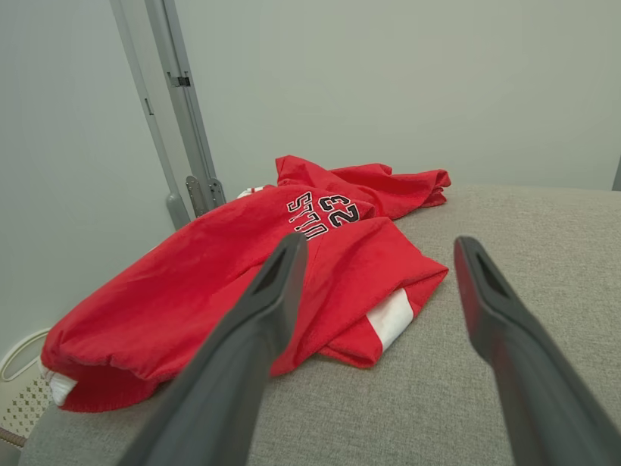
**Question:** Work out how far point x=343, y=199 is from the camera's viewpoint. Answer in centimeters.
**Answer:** 32 cm, roughly.

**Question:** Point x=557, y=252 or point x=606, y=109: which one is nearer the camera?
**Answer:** Point x=557, y=252 is closer to the camera.

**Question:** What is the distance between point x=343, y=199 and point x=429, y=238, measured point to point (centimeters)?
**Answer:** That's roughly 10 cm.

